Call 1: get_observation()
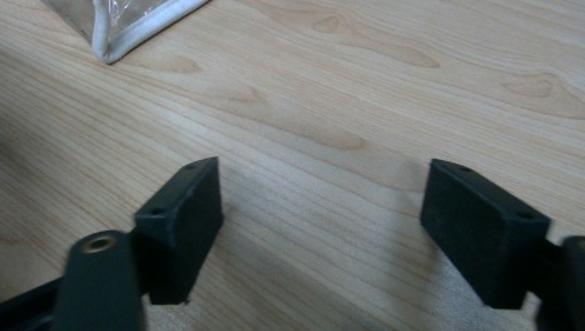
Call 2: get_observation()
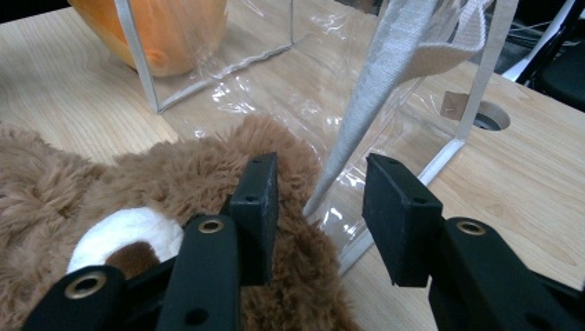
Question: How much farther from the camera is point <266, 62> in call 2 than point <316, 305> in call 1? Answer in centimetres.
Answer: 28.1 centimeters.

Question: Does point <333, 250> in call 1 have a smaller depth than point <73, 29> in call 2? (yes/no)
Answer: Yes.

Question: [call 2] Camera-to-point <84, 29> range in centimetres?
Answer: 42.3 centimeters.

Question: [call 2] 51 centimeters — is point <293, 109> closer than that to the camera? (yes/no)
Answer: Yes.

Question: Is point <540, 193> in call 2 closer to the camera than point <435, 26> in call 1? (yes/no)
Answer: No.

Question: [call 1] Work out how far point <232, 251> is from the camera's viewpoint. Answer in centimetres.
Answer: 9.9 centimeters.

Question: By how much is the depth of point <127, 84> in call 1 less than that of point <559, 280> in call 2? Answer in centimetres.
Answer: 7.2 centimeters.

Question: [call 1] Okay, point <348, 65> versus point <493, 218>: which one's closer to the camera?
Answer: Point <493, 218>.

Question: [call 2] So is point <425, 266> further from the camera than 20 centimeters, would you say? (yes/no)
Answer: No.

